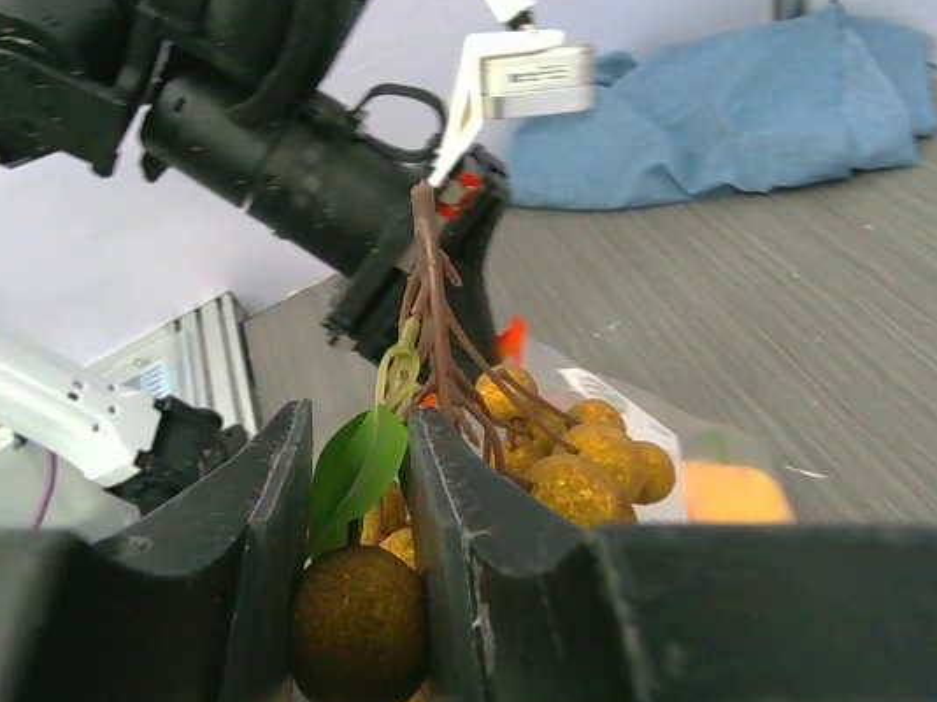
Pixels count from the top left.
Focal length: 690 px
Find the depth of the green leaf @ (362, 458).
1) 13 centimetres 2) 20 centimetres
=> 1
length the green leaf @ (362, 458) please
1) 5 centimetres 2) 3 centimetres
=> 2
